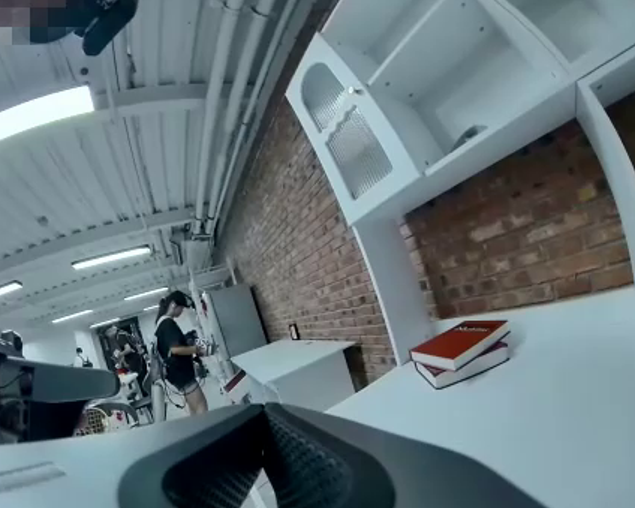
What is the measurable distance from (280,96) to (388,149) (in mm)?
1258

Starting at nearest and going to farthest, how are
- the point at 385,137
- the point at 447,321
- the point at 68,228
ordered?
the point at 385,137
the point at 447,321
the point at 68,228

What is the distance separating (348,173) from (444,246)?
0.447 meters

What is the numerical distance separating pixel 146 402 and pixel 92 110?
298.8 cm

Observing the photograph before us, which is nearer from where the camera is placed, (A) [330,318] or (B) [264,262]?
(A) [330,318]

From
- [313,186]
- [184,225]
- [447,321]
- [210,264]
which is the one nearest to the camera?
[447,321]

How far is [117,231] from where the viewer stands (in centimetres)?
239.6

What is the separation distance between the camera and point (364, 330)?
125.8cm

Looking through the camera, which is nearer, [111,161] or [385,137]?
[385,137]

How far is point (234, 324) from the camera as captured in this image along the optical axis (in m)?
2.300

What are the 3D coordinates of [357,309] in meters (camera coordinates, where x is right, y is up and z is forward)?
(0.233, -0.310, 1.282)

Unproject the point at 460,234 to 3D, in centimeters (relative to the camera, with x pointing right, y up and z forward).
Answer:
(51.2, 8.0, 78.7)

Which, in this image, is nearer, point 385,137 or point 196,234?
point 385,137

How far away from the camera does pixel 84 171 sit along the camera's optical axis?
148.6 centimetres

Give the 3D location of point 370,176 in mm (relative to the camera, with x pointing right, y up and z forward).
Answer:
(162, 233, 688)

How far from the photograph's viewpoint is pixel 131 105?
1.120 meters

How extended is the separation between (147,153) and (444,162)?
2497 millimetres

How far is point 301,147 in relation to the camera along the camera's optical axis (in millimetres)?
1410

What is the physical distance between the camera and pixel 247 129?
1.927 metres

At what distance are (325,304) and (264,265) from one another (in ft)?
3.201

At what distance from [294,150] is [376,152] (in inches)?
38.29

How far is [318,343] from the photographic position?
1543 mm

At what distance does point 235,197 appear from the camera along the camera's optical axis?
8.342 feet
